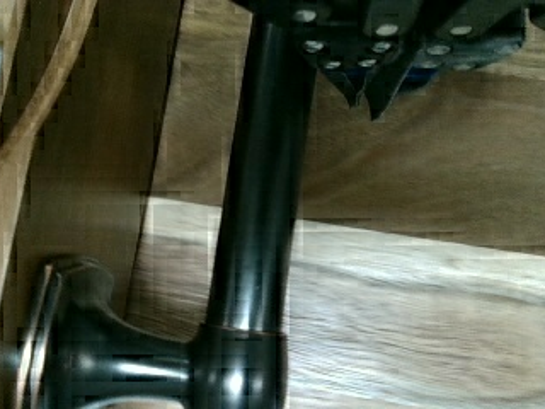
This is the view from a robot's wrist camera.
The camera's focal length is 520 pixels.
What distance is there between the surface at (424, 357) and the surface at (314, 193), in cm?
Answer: Approx. 7.6 centimetres
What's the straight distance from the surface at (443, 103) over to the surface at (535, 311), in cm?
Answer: Approx. 8.9 centimetres
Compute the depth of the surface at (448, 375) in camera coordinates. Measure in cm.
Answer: Approx. 20.2 centimetres
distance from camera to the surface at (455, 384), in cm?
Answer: Approx. 20.1 centimetres
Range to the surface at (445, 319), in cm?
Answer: Approx. 20.5 centimetres
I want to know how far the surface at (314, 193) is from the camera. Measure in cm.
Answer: Approx. 21.4 centimetres
